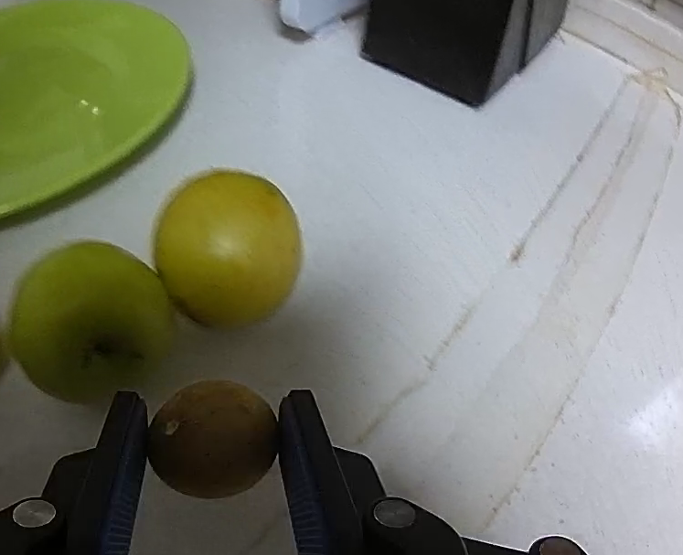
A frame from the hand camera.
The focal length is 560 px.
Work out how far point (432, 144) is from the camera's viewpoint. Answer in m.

0.273 meters

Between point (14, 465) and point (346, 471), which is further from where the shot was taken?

point (14, 465)

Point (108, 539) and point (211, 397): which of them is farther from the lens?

point (211, 397)

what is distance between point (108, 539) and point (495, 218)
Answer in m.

0.211 meters

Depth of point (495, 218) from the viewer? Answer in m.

0.244 meters

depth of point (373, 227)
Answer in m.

0.230 meters

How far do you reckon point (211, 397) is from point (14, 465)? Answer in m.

0.089 meters

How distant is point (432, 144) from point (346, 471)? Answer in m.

0.212 meters

